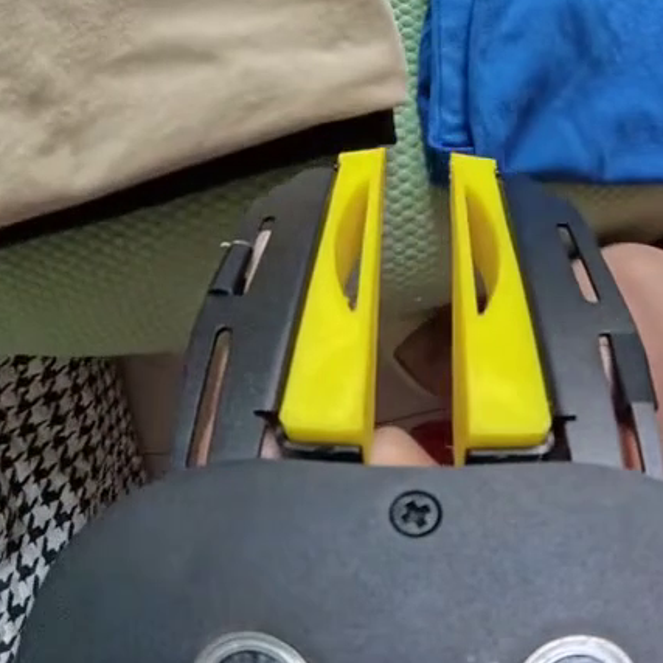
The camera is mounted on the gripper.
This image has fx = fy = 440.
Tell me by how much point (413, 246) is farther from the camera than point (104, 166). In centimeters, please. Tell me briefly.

by 9.8 centimeters

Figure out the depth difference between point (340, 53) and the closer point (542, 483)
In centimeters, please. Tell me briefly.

Around 12.4 centimeters, I think.

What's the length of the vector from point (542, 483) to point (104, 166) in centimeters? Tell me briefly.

Somewhere around 19.0 centimeters.

